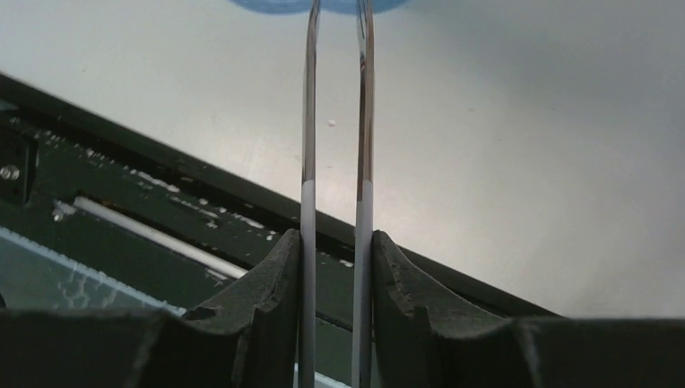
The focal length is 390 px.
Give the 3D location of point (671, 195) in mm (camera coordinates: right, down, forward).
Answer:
(226, 1, 262)

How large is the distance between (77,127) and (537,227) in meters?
0.39

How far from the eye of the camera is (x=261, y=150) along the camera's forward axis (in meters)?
0.31

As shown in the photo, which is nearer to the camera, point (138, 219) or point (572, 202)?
point (572, 202)

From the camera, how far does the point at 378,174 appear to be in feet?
0.97

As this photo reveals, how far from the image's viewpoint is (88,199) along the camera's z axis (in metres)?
0.35

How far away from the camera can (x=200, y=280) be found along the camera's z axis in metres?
0.35

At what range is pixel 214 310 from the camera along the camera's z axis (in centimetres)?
7.5

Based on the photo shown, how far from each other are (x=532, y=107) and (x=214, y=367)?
27.3 centimetres

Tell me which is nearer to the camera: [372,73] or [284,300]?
[284,300]

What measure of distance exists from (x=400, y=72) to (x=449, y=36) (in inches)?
1.56

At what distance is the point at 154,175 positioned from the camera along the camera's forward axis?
335 millimetres

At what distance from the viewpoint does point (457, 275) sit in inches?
12.21

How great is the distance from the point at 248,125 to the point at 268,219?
3.11 inches

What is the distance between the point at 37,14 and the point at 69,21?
0.03 meters

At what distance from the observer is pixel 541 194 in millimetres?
278

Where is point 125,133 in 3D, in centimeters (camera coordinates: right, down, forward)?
(-18.7, -5.2, 33.0)

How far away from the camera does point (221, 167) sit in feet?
1.05

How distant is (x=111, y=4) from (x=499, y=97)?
29.9 centimetres

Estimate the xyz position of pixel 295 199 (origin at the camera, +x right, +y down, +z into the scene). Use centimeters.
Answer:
(-3.8, 0.4, 31.6)

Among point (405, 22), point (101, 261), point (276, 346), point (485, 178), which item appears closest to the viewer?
point (276, 346)

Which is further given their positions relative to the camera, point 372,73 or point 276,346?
point 372,73

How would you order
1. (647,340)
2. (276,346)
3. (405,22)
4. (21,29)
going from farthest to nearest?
(21,29)
(405,22)
(276,346)
(647,340)
